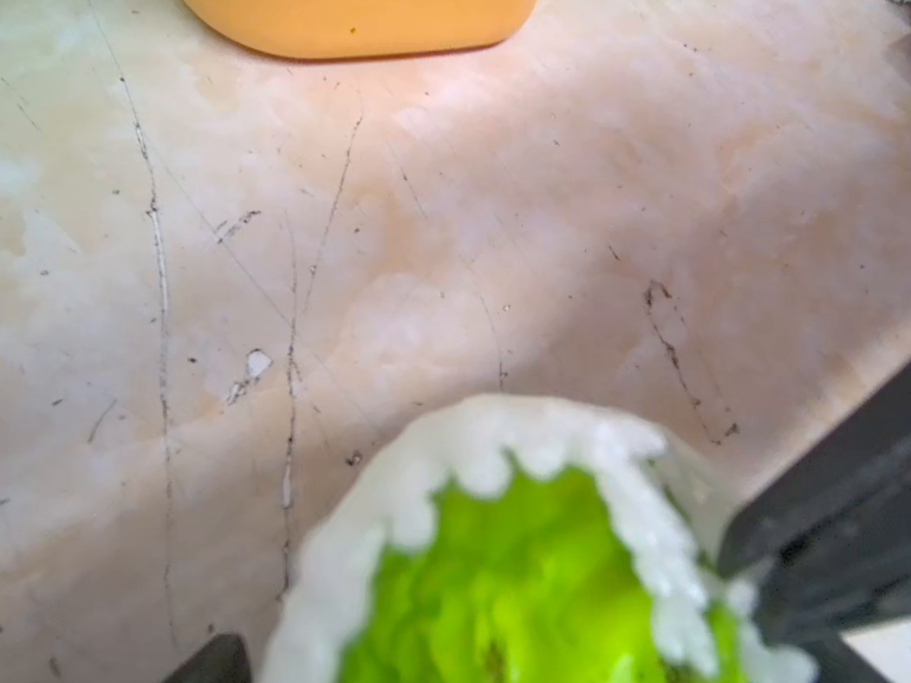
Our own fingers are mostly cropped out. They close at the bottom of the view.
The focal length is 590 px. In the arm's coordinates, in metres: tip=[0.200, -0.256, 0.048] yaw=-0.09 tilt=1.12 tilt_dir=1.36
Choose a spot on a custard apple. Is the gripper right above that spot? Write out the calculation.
Custard apple: pixel (543, 676)
Where the gripper would land: (520, 666)
Gap right in the image ~ -0.007 m (as if seen from straight overhead; perspective puts the point's pixel right of the landing spot)
Gap up in the image ~ -0.006 m
Image right, in the arm's axes = (cos(yaw), sin(yaw)) = (cos(-0.09), sin(-0.09)) = (0.996, -0.090)
Image up, in the arm's axes = (-sin(yaw), cos(yaw)) = (0.090, 0.996)
Move = gap right * image right + gap up * image up = -0.007 * (0.996, -0.090) + (-0.006) * (0.090, 0.996) = (-0.008, -0.005) m
Goal = tip + move = (0.200, -0.256) + (-0.008, -0.005) = (0.192, -0.261) m
Distance to move = sqrt((-0.008)**2 + (-0.005)**2) = 0.009 m
Lined up (within 0.02 m)? 0.009 < 0.02, so yes
